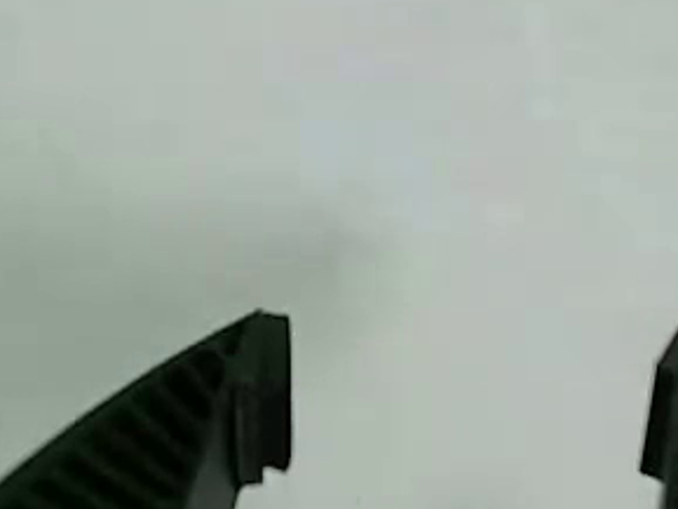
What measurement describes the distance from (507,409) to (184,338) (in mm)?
59

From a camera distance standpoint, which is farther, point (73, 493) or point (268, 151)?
point (268, 151)

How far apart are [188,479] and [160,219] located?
91 millimetres

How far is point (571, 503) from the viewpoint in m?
0.185

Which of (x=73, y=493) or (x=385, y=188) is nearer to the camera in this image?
(x=73, y=493)

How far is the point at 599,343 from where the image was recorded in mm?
181

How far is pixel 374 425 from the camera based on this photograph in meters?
0.189

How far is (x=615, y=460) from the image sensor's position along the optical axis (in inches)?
7.20

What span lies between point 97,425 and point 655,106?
0.109m

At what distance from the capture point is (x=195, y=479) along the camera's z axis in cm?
10.4

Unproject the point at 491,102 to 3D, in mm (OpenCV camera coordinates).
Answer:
(26, -26, 177)

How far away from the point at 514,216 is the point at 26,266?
8.8 centimetres

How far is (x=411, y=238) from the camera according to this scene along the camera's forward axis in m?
0.183

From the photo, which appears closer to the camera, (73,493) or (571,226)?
(73,493)

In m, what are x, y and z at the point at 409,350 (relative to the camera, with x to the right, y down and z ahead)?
(0.012, 0.017, 0.186)

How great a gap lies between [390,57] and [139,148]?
0.156 ft

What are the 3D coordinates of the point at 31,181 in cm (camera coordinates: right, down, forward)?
(-5.6, -1.3, 19.2)

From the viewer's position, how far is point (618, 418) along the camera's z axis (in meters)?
0.182

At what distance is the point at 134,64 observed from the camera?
18.6 centimetres

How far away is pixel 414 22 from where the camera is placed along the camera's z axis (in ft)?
0.582

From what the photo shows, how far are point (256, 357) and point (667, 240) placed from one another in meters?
0.085
